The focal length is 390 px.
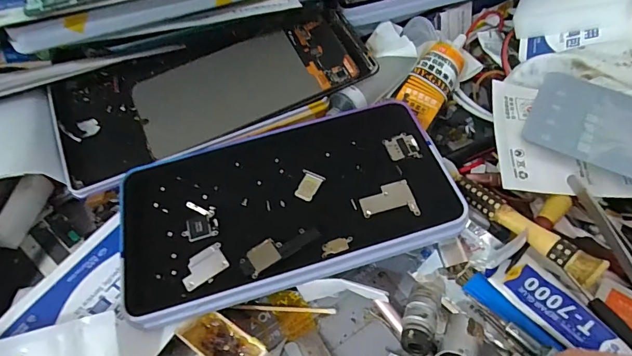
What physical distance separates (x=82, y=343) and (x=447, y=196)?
0.640 ft

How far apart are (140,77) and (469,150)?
0.248 metres

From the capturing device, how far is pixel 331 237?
217 mm

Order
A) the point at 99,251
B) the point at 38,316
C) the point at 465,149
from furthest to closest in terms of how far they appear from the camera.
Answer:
the point at 465,149, the point at 99,251, the point at 38,316

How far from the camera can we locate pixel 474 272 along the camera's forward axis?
0.219 m

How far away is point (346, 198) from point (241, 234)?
0.064m

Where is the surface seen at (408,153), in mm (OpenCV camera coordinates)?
(56, -15, 241)

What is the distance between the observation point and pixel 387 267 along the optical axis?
0.783 feet

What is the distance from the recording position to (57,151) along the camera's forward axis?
0.257 metres

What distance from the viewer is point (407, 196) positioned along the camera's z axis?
0.227 m

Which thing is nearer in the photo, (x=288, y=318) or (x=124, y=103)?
(x=288, y=318)

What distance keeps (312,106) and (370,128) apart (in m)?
0.049

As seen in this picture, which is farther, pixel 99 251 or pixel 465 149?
pixel 465 149

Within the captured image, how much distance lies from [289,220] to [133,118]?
5.49 inches

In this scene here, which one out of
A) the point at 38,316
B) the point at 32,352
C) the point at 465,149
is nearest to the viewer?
the point at 32,352

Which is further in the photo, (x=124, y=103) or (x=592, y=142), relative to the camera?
(x=124, y=103)

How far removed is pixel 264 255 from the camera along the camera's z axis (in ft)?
0.687

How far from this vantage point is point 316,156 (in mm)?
250

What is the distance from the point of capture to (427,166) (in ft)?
0.765

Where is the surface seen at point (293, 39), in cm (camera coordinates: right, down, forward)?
(-1.7, -10.3, 29.5)

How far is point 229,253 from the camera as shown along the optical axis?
21.6 cm

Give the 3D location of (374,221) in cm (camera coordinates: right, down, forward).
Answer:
(3.3, 2.4, 22.1)

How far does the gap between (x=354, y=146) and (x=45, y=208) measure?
0.207m
